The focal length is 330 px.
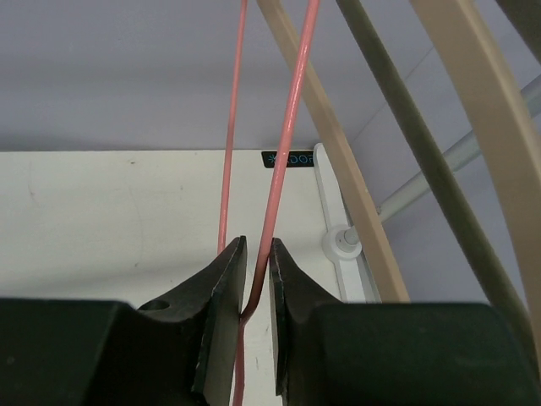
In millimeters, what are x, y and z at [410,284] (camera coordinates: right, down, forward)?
(221, 121, 521)

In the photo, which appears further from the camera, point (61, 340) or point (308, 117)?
point (308, 117)

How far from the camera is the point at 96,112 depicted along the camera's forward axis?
43.3 centimetres

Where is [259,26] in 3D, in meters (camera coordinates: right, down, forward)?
(-0.012, -0.205, 0.372)

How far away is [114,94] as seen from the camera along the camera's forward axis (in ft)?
1.353

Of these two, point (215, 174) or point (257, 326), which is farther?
point (215, 174)

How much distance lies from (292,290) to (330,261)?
1.498 ft

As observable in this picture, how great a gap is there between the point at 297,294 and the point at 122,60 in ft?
1.270

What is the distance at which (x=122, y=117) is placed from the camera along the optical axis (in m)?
0.450

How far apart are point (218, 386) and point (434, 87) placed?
1.611 ft

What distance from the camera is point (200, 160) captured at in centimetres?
53.7

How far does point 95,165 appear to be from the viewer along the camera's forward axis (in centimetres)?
47.9

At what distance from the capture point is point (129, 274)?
0.431 meters

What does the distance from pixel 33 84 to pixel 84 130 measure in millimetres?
90

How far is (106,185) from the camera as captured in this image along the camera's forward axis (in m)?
0.471

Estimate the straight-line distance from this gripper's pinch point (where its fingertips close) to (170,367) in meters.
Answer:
0.107

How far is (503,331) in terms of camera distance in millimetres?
35

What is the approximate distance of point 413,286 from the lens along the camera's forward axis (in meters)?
0.513

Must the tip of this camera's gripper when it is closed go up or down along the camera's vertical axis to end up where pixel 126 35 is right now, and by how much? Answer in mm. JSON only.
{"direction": "up", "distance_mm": 199}

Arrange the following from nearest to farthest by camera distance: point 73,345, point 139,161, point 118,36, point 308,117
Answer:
point 73,345 < point 118,36 < point 139,161 < point 308,117

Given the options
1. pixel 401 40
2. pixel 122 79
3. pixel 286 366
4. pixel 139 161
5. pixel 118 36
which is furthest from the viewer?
pixel 139 161

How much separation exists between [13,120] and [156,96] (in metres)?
0.183

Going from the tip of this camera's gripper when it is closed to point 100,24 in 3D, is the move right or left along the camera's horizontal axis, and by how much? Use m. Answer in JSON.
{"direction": "left", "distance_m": 0.166}

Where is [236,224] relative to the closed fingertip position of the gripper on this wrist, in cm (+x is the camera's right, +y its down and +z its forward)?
(-4.7, 0.9, 35.8)

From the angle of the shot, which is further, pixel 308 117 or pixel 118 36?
pixel 308 117

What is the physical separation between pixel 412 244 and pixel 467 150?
24.8 centimetres

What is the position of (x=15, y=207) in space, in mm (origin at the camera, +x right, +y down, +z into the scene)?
(-330, 0, 423)
